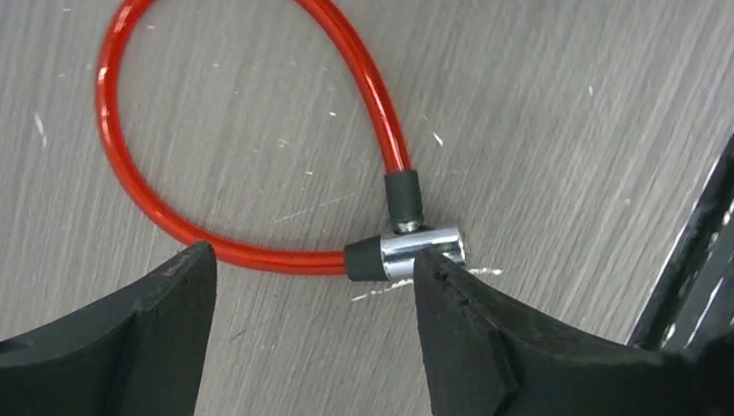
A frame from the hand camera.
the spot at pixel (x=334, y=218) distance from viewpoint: 27cm
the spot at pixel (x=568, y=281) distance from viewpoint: 25cm
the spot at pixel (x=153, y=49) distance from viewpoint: 29cm
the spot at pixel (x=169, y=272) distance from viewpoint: 11cm
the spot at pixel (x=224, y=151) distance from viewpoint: 29cm
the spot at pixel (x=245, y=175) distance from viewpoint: 28cm
